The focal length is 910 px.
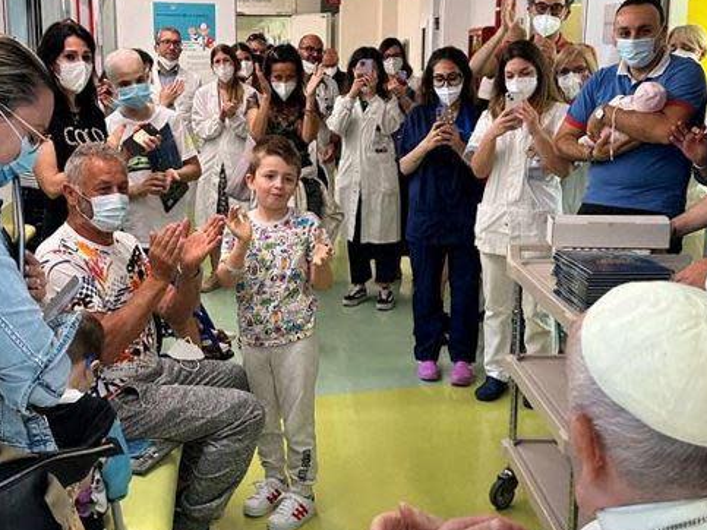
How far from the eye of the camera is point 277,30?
46.9 feet

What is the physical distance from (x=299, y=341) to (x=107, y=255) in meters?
0.73

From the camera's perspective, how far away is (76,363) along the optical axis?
199 centimetres

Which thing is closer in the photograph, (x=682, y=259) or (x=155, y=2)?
(x=682, y=259)

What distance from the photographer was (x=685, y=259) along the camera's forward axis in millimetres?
2611

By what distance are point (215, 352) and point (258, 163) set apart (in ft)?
2.89

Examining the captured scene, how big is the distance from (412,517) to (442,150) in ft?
9.98

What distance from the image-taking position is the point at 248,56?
22.6ft

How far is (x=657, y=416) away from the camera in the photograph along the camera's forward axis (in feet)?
3.45

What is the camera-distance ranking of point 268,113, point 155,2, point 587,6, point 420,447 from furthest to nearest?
point 155,2, point 587,6, point 268,113, point 420,447

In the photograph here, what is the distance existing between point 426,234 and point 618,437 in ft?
11.0

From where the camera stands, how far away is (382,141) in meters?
5.80

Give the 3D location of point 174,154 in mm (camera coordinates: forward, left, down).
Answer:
(4139, 814, -503)

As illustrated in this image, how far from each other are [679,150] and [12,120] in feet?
8.31

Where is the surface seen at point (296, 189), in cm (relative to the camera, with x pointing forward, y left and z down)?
(322, 20, -27)

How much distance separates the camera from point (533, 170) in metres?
4.06

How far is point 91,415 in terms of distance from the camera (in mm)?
1827

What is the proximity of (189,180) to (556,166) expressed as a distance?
166cm

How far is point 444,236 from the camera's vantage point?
4418 millimetres

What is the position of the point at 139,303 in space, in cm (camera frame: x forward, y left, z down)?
(230, 54, 10)

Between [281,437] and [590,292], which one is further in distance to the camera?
[281,437]

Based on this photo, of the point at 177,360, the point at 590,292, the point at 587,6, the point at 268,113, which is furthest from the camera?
the point at 587,6
